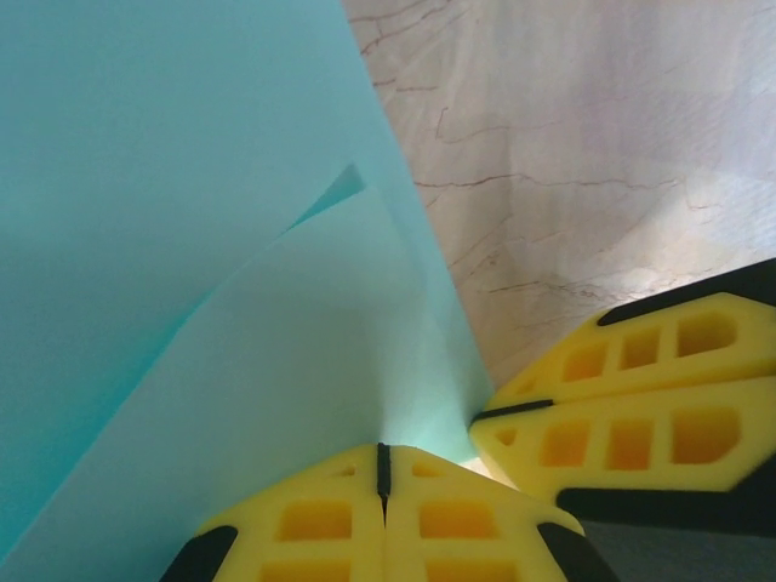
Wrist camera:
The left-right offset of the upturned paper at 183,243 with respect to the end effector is 2.5 cm to the left.
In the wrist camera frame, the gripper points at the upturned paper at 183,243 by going up.
